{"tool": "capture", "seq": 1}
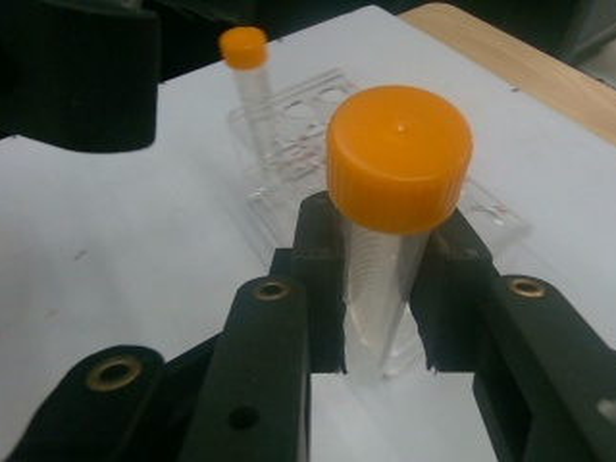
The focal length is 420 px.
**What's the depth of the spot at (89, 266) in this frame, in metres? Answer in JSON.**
{"value_m": 0.275}

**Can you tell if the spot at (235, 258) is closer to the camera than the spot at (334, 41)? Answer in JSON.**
{"value": true}

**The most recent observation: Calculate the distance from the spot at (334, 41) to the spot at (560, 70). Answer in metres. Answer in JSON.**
{"value_m": 0.233}

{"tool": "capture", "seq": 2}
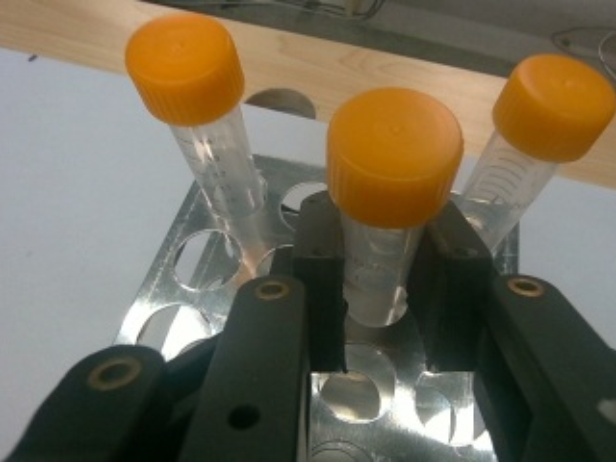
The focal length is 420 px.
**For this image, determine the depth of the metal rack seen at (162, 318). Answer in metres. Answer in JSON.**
{"value_m": 0.111}

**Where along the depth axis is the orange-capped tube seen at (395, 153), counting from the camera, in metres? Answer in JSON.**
{"value_m": 0.053}

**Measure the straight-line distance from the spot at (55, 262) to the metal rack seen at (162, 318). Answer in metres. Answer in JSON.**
{"value_m": 0.123}

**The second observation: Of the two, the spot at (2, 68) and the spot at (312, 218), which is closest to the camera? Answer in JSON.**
{"value": "spot at (312, 218)"}

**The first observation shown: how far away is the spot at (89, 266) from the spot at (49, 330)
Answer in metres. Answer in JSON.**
{"value_m": 0.043}

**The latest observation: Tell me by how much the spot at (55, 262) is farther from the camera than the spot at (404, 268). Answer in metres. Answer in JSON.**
{"value_m": 0.119}

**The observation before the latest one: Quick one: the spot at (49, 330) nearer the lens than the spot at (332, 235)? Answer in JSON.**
{"value": false}

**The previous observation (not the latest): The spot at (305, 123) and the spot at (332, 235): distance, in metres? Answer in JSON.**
{"value_m": 0.174}

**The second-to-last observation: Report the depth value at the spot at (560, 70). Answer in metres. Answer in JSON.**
{"value_m": 0.402}

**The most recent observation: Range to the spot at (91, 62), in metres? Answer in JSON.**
{"value_m": 0.308}

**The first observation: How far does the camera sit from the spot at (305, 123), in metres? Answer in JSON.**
{"value_m": 0.236}

